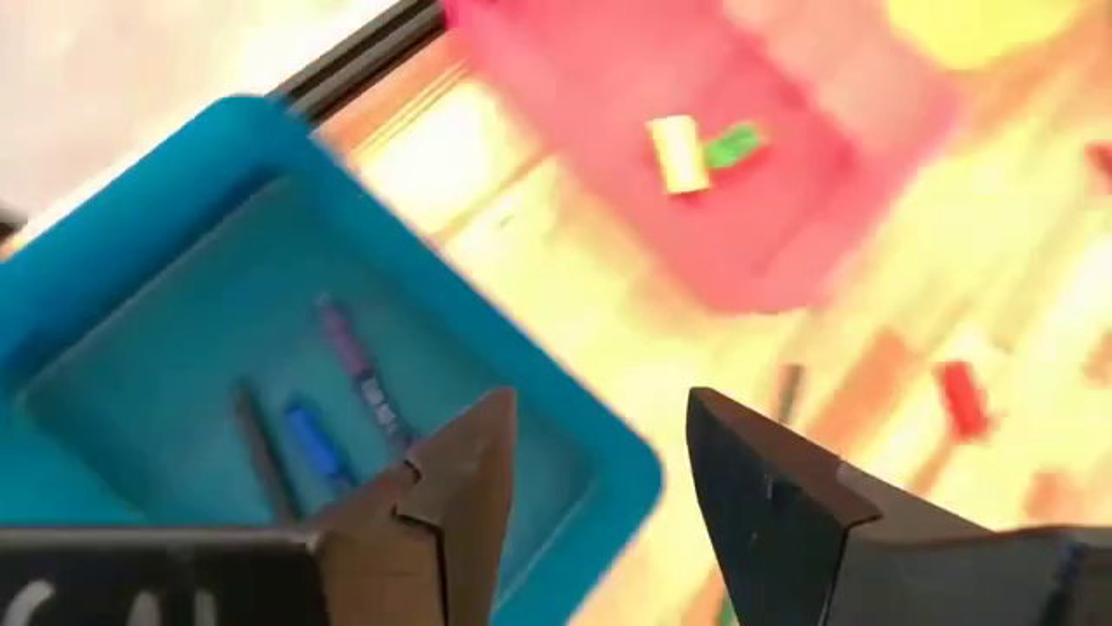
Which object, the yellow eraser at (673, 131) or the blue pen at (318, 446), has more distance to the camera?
I'd go with the yellow eraser.

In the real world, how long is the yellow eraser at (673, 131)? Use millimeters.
50 millimeters.

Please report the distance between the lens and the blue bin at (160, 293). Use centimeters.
Depth: 27.6 centimeters.

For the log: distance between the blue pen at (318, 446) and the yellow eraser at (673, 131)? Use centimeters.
~26.9 centimeters

